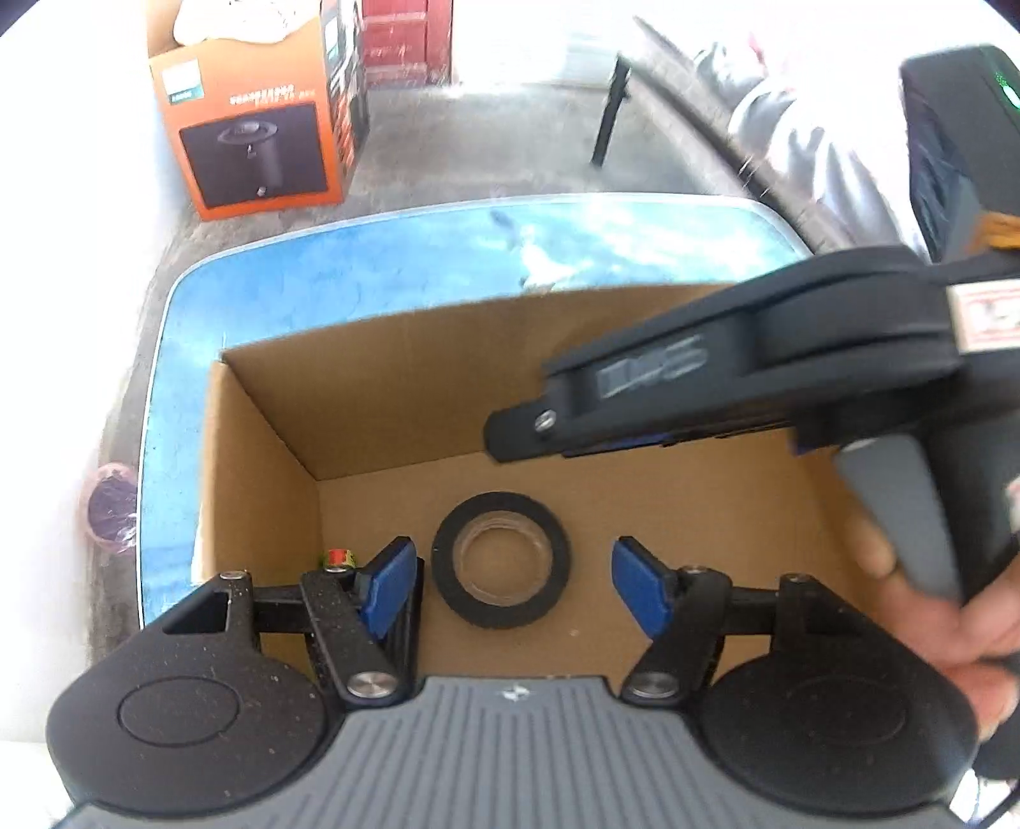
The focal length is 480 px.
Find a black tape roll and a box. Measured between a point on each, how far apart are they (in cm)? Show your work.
Black tape roll: pixel (483, 614), depth ≈ 20.8 cm
Box: pixel (267, 125), depth ≈ 81.2 cm
Difference in the image plane ≈ 96.6 cm
Depth difference = 81.2 − 20.8 = 60.4 cm
Distance = √(difference in the image plane² + depth difference²) = √(96.6² + 60.4²) = 113.9 cm
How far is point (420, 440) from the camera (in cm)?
23.7
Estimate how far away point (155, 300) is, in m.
0.876
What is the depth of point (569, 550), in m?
0.227
